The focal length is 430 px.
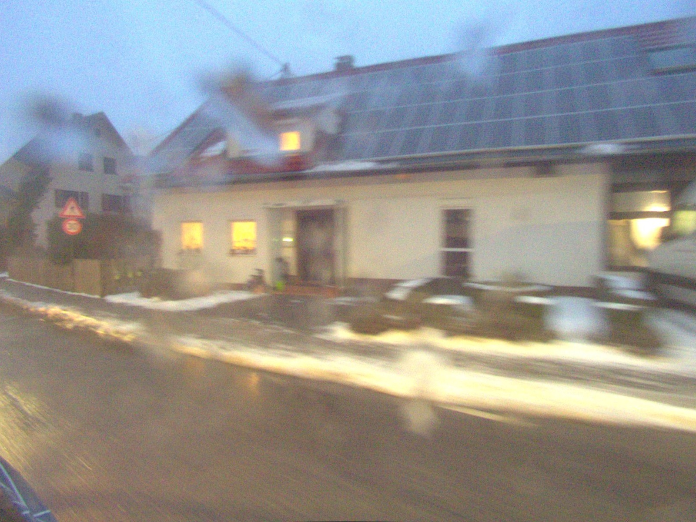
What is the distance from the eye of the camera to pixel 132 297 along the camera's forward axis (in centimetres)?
1379

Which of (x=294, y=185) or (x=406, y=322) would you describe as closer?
(x=406, y=322)

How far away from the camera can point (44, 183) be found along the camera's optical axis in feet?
92.1

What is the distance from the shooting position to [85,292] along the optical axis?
15532 mm

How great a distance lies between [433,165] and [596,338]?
673cm

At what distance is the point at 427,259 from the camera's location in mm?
12411

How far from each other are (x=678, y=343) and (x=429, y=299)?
10.7ft

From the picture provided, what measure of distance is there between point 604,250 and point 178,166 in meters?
13.6

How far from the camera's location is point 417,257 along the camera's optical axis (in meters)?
12.5

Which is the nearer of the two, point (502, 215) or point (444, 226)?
point (502, 215)

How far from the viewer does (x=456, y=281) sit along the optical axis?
447 inches

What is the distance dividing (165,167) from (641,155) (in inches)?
572

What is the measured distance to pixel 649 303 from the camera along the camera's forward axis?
6.31 meters

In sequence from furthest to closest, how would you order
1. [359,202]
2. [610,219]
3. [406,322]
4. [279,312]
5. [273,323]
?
[359,202]
[610,219]
[279,312]
[273,323]
[406,322]

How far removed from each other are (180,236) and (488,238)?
35.4 feet

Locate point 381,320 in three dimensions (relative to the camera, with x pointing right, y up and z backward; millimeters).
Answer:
(535, -911, -6818)

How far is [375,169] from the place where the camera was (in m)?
12.2

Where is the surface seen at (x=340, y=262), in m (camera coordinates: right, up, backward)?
(-0.21, -0.03, -13.12)

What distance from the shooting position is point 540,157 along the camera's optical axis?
10936 mm

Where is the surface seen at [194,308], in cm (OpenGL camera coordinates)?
(-396, -118, -1122)

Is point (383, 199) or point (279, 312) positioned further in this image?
point (383, 199)

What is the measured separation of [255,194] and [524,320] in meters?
10.6

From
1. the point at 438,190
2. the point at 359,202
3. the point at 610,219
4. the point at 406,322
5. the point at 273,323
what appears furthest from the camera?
the point at 359,202
